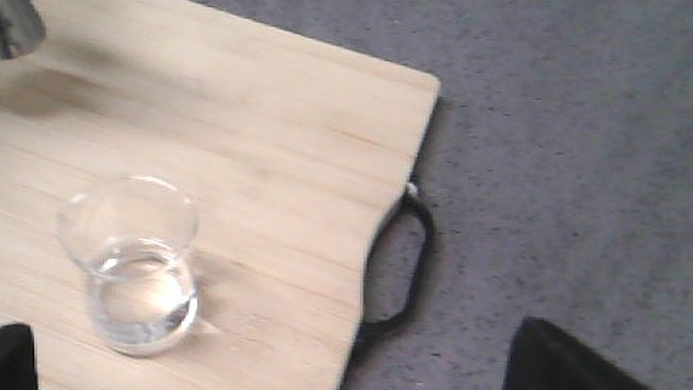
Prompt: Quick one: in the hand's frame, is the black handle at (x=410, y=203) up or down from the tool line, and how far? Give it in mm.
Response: It's 68 mm down in the gripper's frame.

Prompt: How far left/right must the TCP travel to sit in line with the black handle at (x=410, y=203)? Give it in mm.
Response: Around 69 mm to the right.

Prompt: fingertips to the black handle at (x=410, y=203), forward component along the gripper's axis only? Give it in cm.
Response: 23.6 cm in the pointing direction.

